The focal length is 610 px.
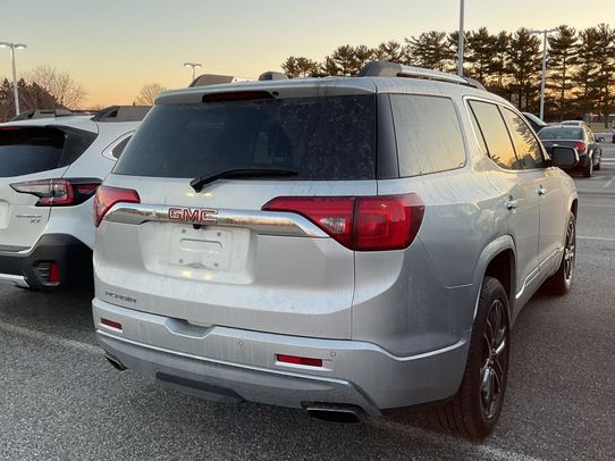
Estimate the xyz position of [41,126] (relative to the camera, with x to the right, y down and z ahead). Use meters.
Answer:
(-2.06, -0.80, 4.71)

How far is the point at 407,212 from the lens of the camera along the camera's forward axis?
2.34 m

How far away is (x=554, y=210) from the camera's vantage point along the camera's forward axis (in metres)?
4.52

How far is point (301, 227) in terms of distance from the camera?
2330 mm

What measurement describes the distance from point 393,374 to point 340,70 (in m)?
71.7

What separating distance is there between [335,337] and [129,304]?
3.41ft

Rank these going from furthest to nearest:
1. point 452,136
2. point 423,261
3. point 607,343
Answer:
point 607,343 > point 452,136 > point 423,261

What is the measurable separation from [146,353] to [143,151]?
0.96 m

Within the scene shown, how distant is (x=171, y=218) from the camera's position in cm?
262

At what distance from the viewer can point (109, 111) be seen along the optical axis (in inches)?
204

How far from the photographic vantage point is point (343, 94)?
8.31ft

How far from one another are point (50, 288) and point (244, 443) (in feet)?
7.28

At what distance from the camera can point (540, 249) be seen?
13.6ft

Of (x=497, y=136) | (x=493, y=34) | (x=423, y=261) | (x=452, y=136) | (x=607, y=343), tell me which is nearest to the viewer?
(x=423, y=261)

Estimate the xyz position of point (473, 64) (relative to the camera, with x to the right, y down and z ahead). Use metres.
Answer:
(20.66, -20.65, 75.55)

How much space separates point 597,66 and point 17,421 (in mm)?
84811

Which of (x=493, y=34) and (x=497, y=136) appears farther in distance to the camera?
(x=493, y=34)

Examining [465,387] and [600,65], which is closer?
[465,387]

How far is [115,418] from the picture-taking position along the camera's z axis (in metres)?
3.27

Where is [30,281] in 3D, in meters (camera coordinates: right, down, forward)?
(-1.99, 0.36, 4.36)

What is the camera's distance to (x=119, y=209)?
2.82 metres

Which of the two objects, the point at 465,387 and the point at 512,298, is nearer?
the point at 465,387

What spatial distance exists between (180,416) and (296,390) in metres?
1.18
